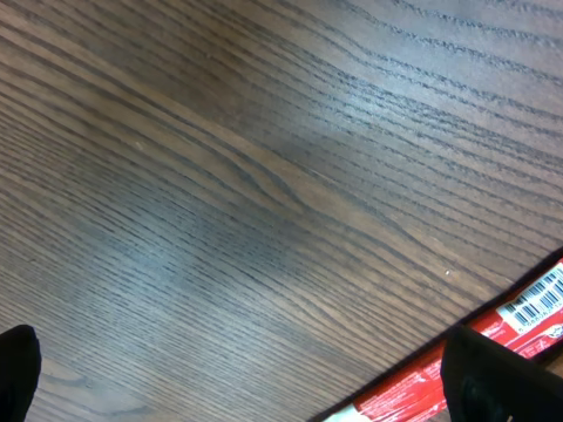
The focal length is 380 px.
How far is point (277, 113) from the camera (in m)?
0.154
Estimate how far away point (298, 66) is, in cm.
14.7
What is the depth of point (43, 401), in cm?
22.3
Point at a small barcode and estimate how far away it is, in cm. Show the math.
Pixel: (542, 299)
Edge pixels: (531, 286), (552, 313)
Size in the image = √((552 - 531)² + (313 - 286)²) = 34 px
Physical size ≈ 1.4 cm
Distance from the camera = focal length · physical size / size in the image = 380 · 1.4 / 34 = 15.6 cm
